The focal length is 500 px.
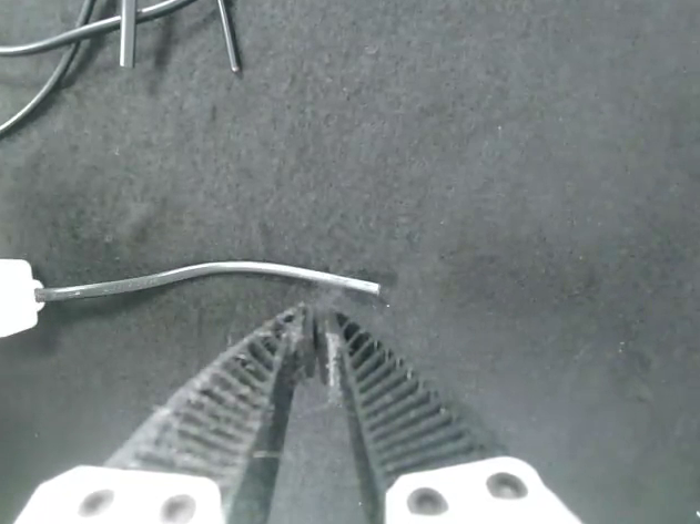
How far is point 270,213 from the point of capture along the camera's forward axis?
196 millimetres

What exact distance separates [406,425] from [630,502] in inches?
6.57

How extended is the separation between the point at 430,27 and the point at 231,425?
163 mm

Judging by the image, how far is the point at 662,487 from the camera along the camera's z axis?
0.678ft

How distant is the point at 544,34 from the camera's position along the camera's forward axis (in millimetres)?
192

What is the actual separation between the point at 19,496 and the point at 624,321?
254 millimetres

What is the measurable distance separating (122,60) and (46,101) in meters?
0.038

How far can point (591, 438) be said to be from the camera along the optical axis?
0.205m

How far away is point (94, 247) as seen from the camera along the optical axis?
0.646 feet

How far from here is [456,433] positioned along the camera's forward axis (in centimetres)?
9.3

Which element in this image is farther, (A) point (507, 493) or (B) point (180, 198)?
(B) point (180, 198)

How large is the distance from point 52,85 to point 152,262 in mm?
77

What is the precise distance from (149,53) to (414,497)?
18.3 cm

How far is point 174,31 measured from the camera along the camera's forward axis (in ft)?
0.624

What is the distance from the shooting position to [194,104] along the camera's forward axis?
19.3cm

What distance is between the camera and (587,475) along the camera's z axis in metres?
0.206

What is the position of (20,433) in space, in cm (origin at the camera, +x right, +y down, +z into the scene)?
(-13.3, 6.9, 20.3)

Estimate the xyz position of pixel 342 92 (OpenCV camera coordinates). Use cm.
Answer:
(-0.3, -6.5, 19.3)

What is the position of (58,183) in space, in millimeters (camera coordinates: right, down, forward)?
(-113, -31, 194)

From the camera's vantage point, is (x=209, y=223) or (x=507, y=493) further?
(x=209, y=223)
